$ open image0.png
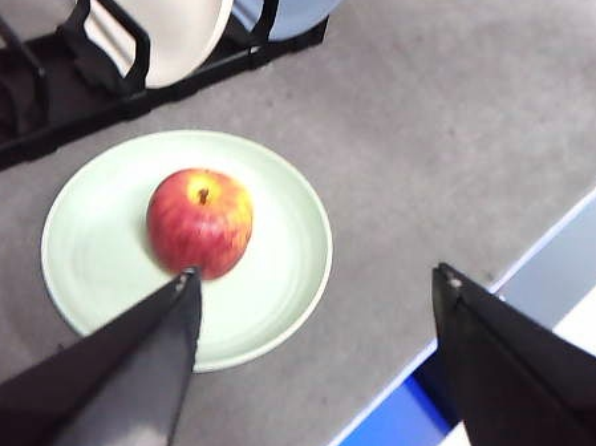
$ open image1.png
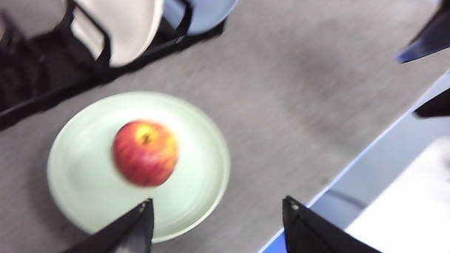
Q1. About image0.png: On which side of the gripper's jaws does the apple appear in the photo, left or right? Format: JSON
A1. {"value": "left"}

